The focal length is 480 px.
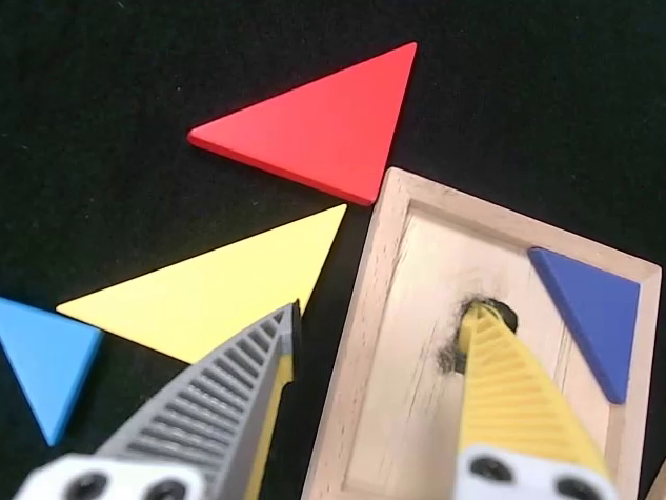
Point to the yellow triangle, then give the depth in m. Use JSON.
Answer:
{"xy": [217, 288], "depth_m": 0.149}

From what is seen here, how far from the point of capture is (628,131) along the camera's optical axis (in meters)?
0.205

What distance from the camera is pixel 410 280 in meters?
0.170

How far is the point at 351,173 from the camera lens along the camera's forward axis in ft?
0.544

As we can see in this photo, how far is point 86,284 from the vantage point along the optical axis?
147mm

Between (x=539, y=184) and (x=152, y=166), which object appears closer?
(x=152, y=166)

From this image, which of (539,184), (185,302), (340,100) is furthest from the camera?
(539,184)

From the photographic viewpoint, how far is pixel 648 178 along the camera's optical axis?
0.666 ft

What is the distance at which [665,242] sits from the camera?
0.656 ft

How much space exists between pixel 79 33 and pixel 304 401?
0.472 ft

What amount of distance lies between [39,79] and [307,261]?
10.5 cm

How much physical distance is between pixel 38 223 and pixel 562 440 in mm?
150

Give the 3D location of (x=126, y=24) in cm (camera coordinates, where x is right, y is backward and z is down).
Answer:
(-7.1, -16.3, -7.7)

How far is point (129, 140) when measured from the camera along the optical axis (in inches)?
6.18

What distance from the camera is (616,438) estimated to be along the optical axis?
17.7 cm

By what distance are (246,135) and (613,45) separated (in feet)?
0.551

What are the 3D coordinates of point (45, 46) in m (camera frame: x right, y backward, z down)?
(-0.095, -0.155, -0.067)

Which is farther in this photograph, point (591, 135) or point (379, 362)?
point (591, 135)
